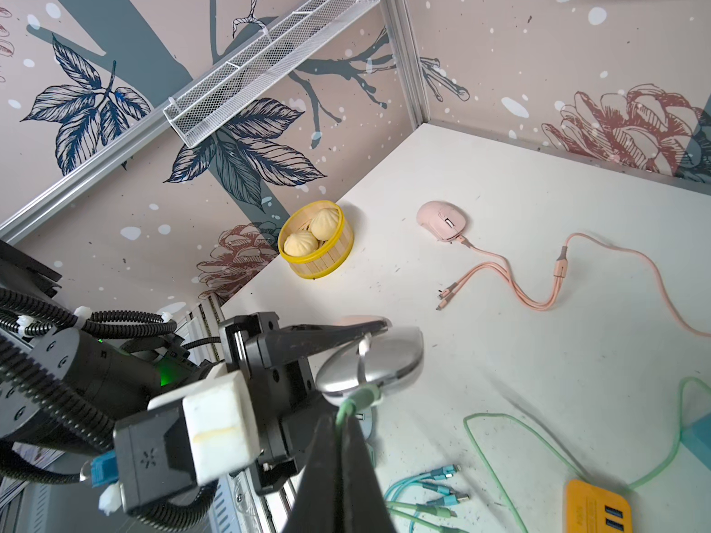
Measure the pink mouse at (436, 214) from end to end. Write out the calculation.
Physical size ≈ 8.9 cm
Endpoints: (423, 204), (459, 233)
Apparent size = √((459 - 423)² + (233 - 204)²) = 46 px
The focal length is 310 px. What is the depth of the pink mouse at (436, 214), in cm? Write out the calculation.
Depth = focal length × physical size / apparent size = 310 × 8.9 / 46 = 60.0 cm
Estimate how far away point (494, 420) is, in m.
0.391
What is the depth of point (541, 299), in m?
0.452
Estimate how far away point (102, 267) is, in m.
0.638
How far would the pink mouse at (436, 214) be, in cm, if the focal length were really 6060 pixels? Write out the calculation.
Depth = focal length × physical size / apparent size = 6060 × 8.9 / 46 = 1172.5 cm
